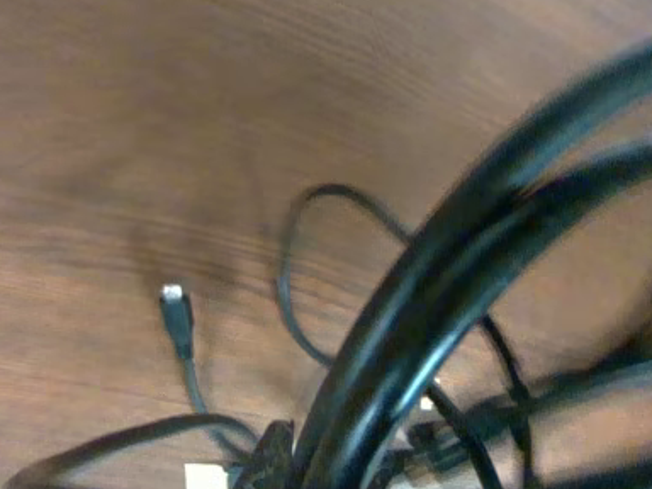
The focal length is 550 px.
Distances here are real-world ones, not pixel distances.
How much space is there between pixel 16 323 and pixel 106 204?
0.255 ft

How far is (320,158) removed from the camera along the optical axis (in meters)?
0.363

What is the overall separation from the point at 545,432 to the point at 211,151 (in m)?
0.331

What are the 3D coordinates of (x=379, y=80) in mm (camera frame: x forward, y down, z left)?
(386, -114, -37)

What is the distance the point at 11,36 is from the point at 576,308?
17.25 inches

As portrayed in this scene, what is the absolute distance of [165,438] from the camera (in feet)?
1.017

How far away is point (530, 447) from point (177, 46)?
38.1 cm

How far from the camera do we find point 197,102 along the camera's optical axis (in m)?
0.331

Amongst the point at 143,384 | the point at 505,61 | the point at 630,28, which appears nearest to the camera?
the point at 143,384

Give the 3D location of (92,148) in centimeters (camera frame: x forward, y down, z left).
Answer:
(30.4, -5.3, 12.9)

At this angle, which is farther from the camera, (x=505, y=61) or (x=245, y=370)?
(x=505, y=61)

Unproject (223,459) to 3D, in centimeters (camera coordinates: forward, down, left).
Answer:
(32.3, 12.8, 6.1)

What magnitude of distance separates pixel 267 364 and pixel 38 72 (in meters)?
0.209

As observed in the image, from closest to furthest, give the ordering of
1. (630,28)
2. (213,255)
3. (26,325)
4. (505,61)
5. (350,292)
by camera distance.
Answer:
1. (26,325)
2. (213,255)
3. (350,292)
4. (505,61)
5. (630,28)

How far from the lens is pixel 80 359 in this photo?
294 millimetres

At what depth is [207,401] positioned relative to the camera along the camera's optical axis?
322mm

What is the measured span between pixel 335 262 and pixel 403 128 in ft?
0.359

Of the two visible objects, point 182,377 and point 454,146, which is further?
point 454,146

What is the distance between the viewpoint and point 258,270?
340mm

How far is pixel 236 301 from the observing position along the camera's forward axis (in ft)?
1.093

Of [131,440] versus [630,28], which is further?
[630,28]

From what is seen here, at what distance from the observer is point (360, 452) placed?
73mm

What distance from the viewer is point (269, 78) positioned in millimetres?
352
